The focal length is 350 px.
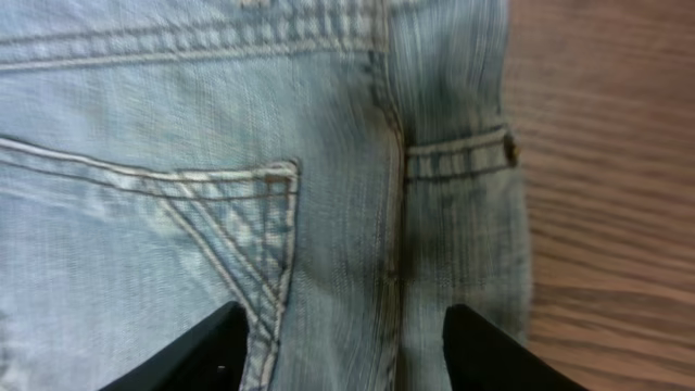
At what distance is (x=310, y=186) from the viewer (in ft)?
0.393

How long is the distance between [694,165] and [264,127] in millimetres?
134

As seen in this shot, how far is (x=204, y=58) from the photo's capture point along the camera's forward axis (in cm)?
12.6

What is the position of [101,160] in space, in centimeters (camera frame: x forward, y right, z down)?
(14.0, -9.7, -1.4)

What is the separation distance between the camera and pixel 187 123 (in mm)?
130

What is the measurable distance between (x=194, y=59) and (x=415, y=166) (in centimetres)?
8.8

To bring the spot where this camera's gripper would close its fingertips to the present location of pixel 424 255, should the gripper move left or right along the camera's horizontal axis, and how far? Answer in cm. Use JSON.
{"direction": "right", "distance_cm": 2.7}

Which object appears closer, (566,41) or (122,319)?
(566,41)

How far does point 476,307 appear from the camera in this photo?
11.8cm

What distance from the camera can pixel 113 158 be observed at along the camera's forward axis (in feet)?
0.457

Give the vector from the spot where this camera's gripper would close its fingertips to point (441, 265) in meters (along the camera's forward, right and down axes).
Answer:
(0.022, 0.033, -0.011)

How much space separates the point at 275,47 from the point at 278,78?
0.010 meters

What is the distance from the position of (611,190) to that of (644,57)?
0.133ft

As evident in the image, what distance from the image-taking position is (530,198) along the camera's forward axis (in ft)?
0.376

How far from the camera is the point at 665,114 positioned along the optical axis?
10.4 cm

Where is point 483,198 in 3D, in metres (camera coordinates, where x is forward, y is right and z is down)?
(0.114, 0.045, 0.001)

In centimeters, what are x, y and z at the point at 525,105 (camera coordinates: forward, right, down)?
(11.2, 5.8, -2.8)

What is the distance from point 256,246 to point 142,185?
53 mm

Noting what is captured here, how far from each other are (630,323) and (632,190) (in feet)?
0.142

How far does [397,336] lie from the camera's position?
4.78 inches

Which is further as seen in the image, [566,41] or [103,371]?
[103,371]

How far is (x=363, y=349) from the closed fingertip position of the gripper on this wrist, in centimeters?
3.4

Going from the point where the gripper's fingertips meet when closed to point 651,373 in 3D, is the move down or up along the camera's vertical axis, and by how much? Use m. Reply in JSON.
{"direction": "down", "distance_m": 0.023}

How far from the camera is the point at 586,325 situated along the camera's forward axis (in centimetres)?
11.6

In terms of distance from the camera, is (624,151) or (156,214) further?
(156,214)
